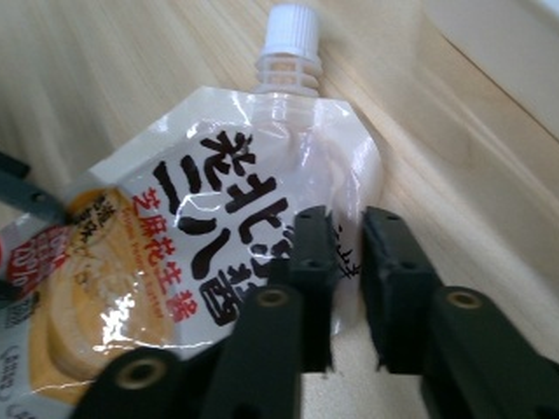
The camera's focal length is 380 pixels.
Now find how far the surface at <32, 365> is from the surface at <240, 267>.
[a] 0.069 metres
[b] 0.038 metres
[a] 0.069 metres
Depth to the surface at <215, 229>, please.
[a] 0.017 metres
[b] 0.121 metres
[c] 0.032 metres
[d] 0.063 metres
[b] 0.121 metres
Tell me the distance between the camera and the surface at <161, 302>.
[a] 0.116 metres
[b] 0.068 metres
[a] 0.116 metres
Tell me the distance between the camera and the surface at <240, 267>.
[a] 0.065 metres
[b] 0.116 metres
[b] 0.116 metres
